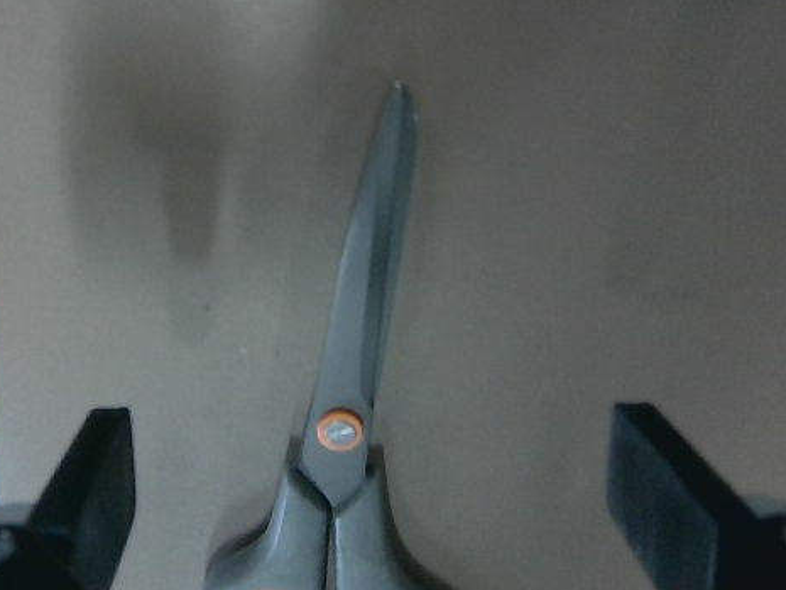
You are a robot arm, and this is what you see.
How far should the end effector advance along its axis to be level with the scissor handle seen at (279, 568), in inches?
The scissor handle seen at (279, 568): 1.5 inches.
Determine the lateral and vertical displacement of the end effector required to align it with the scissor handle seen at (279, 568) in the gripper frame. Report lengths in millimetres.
The gripper should go 19 millimetres left and 43 millimetres down.
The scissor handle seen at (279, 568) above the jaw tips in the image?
No.
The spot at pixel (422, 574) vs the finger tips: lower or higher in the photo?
The spot at pixel (422, 574) is lower in the photo.
